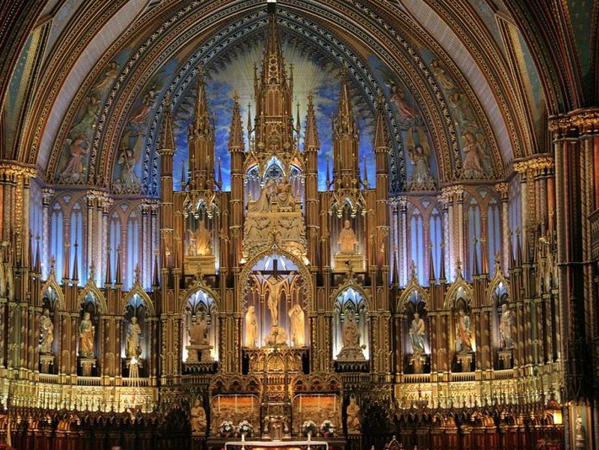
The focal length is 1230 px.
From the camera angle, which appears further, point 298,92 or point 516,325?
point 298,92

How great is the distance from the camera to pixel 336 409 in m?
44.6

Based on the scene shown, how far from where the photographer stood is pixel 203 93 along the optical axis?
4850 cm

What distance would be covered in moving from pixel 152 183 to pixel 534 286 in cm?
1644

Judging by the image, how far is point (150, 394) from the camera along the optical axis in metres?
45.8

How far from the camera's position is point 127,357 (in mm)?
46334

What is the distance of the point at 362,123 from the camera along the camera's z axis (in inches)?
1989

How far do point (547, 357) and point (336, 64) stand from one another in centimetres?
1704

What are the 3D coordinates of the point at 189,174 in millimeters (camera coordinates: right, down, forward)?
(-4285, -1982, 47924)

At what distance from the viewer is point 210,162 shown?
47.8m

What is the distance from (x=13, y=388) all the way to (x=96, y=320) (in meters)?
6.54

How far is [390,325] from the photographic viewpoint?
46.2 metres

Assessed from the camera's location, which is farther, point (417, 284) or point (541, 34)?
point (417, 284)

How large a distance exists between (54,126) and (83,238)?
4.34m

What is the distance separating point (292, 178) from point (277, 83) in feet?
12.3

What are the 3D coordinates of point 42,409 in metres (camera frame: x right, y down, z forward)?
(-8.75, 6.26, 41.69)

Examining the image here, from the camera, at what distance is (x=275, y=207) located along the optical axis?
154 feet

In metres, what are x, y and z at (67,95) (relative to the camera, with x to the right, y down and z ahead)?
(-8.59, -4.80, 45.49)

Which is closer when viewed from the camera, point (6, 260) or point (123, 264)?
point (6, 260)

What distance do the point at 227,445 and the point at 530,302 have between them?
11.4 m

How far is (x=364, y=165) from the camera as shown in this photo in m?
48.8
